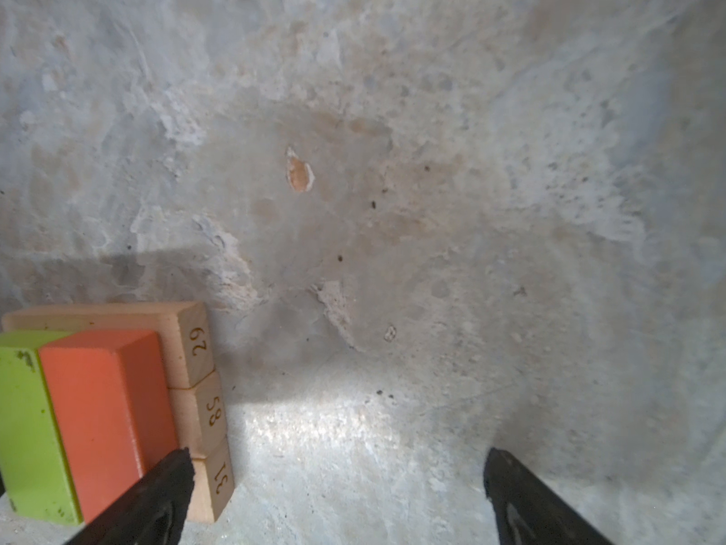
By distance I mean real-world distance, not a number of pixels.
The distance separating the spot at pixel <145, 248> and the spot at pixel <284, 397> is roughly 7.0cm.
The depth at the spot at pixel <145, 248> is 10.4cm.
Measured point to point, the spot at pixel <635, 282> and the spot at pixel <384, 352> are 7.0cm apart.
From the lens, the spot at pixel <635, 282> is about 8.8cm away.
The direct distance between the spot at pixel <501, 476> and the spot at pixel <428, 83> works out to 10.0cm.
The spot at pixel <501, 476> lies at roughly 8.2cm from the camera.
